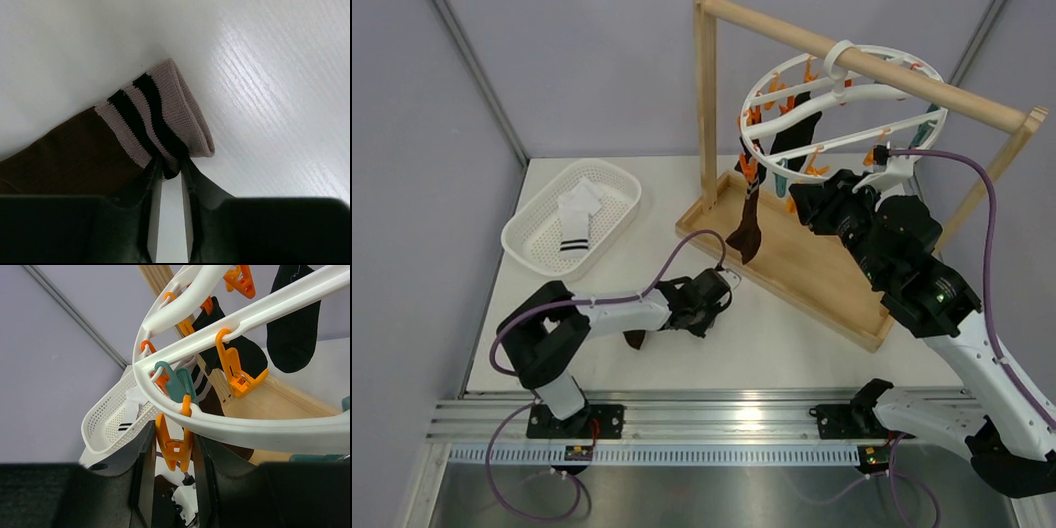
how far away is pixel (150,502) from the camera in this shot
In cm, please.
10.2 cm
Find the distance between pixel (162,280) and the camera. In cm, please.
36.1 cm
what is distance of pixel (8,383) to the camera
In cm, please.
67.1 cm
